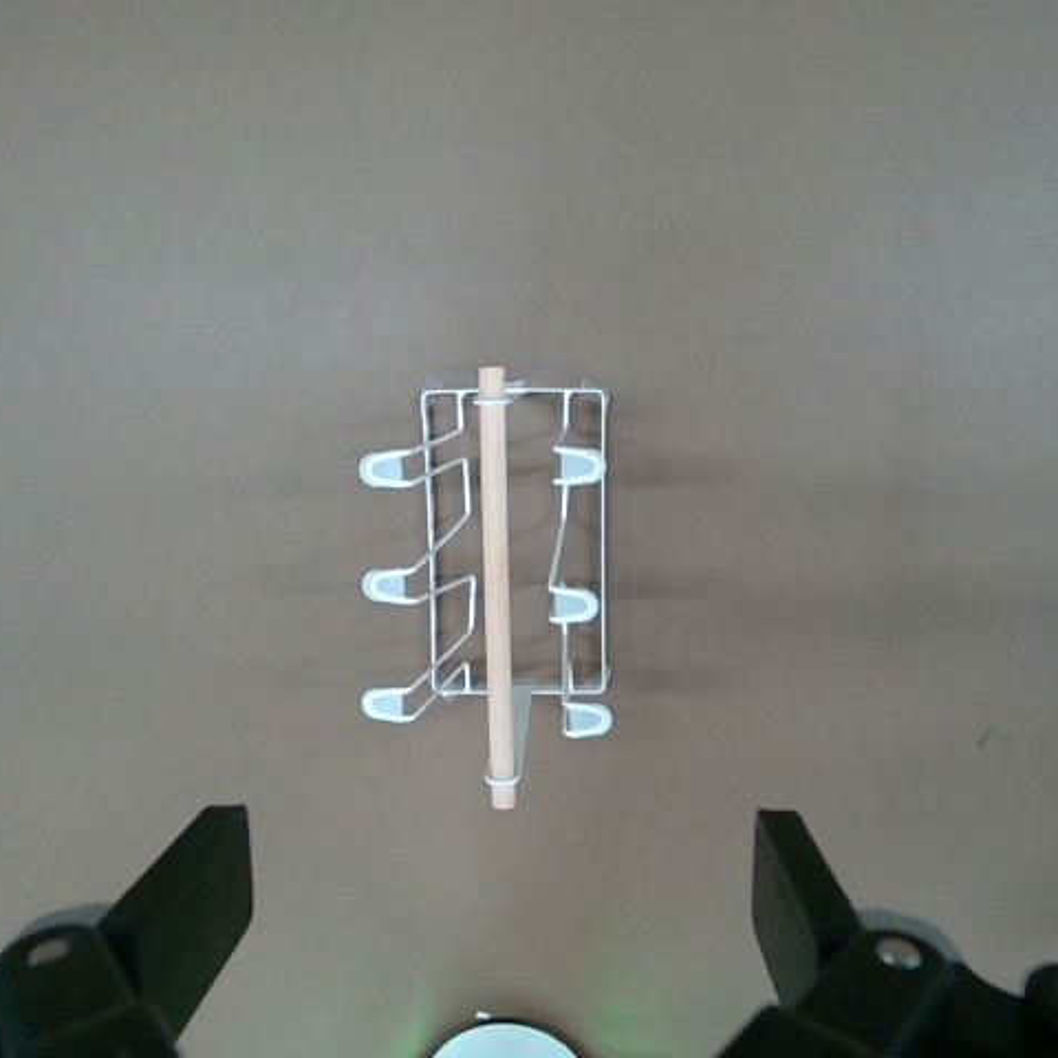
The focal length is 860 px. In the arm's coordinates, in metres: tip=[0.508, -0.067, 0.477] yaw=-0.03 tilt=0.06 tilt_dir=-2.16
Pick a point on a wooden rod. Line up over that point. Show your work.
Wooden rod: pixel (492, 375)
Spot straight below the gripper: (563, 532)
Error right in the picture ≈ -0.030 m
Error up in the picture ≈ 0.107 m
Picture right, in the arm's axes = (cos(yaw), sin(yaw)) = (cos(-0.03), sin(-0.03)) = (1.000, -0.030)
Picture up, in the arm's axes = (-sin(yaw), cos(yaw)) = (0.030, 1.000)
Move = error right · picture right + error up · picture up = -0.030 · (1.000, -0.030) + 0.107 · (0.030, 1.000) = (-0.027, 0.108) m
Target = tip + move = (0.508, -0.067) + (-0.027, 0.108) = (0.481, 0.041) m
Distance to move = √((-0.027)² + 0.108²) = 0.111 m
Lined up already (within 0.02 m)? 0.111 ≥ 0.02, so no
